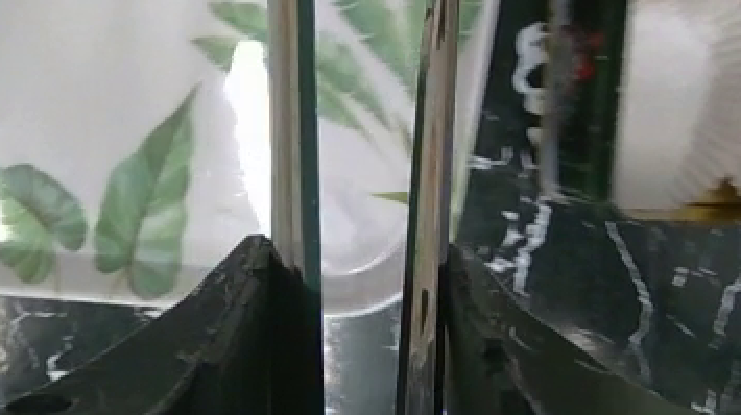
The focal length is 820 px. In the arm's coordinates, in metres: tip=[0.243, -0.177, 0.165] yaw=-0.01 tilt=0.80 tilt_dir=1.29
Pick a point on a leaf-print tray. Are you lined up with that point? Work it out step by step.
Leaf-print tray: at (13, 74)
Going straight down, the gripper lands at: (257, 159)
Gap right in the picture ≈ -0.081 m
Gap up in the picture ≈ 0.030 m
Picture right, in the arm's axes = (cos(yaw), sin(yaw)) = (cos(-0.01), sin(-0.01)) = (1.000, -0.010)
Picture up, in the arm's axes = (-sin(yaw), cos(yaw)) = (0.010, 1.000)
Move = gap right × picture right + gap up × picture up = -0.081 × (1.000, -0.010) + 0.030 × (0.010, 1.000) = (-0.081, 0.031) m
Target = tip + move = (0.243, -0.177) + (-0.081, 0.031) = (0.162, -0.146) m
Distance to move = √((-0.081)² + 0.031²) = 0.087 m
Lined up (within 0.02 m)? 0.087 ≥ 0.02, so no
